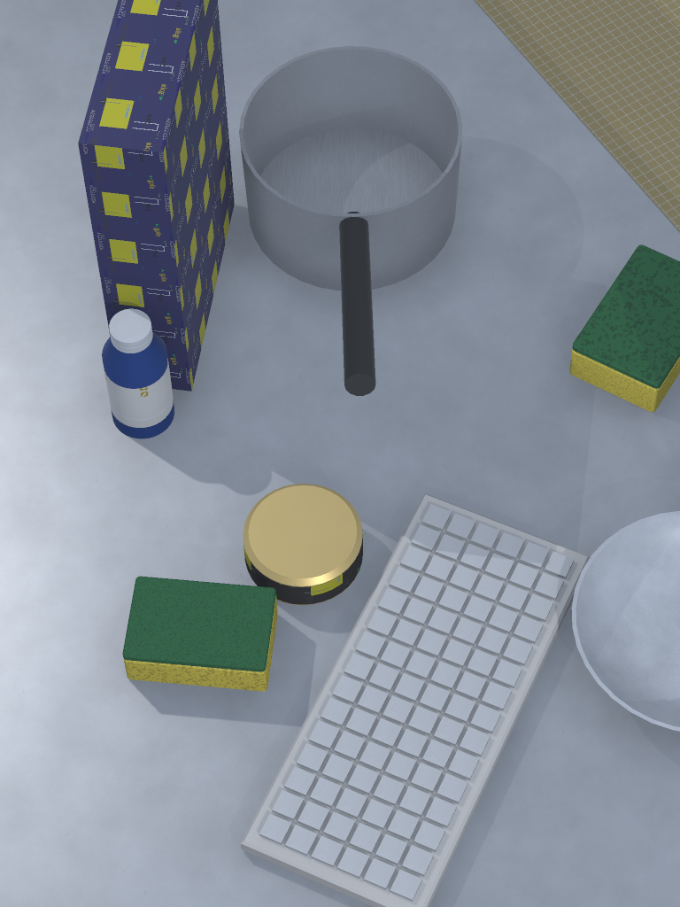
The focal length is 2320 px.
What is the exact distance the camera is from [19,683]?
5.326 feet

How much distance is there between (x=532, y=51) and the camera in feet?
9.391

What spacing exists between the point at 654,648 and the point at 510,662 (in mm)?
104

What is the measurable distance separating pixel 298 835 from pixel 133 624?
7.46 inches

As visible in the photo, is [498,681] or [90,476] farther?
[90,476]

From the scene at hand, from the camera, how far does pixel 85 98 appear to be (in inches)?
75.41

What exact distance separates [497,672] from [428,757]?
8.0cm

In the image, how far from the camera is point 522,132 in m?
1.889

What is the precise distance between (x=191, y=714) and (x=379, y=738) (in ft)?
0.438

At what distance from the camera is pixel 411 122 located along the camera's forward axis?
1.860 m

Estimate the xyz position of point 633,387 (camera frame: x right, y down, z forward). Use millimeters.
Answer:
(218, -49, 1725)

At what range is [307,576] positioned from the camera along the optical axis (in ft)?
5.336

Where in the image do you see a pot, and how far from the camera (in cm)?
[345,162], 186.9 cm

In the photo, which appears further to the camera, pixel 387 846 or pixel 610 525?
pixel 610 525

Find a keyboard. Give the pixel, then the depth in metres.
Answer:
(417, 708), 1.590 metres

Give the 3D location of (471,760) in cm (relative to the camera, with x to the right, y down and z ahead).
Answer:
(8.9, 20.7, 156.8)

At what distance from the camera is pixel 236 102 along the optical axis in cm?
191.1

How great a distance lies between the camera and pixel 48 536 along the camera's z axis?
1.688m
